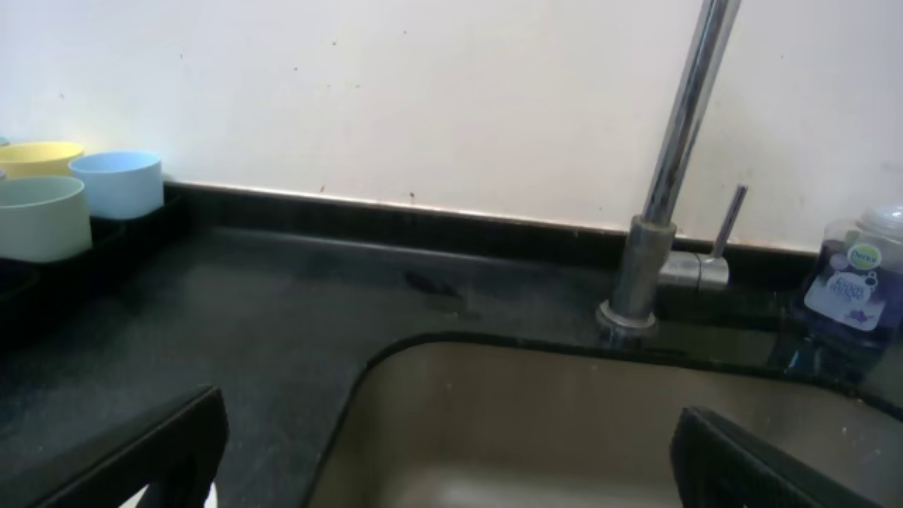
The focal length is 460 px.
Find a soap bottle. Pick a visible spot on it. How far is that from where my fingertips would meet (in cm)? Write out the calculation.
Where the fingertips would meet: pixel (454, 396), depth ~ 9.8 cm
Soap bottle: pixel (848, 304), depth ~ 43.4 cm
Ahead = object depth - fingertip depth = 43.4 - 9.8 = 33.6 cm
Right of the fingertips ~ 37.7 cm
Down from the fingertips ~ 1.3 cm
Total distance = sqrt(ahead**2 + right**2 + down**2) = sqrt(33.6**2 + 37.7**2 + 1.3**2) = 50.5 cm
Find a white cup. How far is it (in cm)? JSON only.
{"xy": [45, 223], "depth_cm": 35.1}
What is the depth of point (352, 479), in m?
0.319
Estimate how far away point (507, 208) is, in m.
0.514
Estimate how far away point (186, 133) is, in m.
0.505
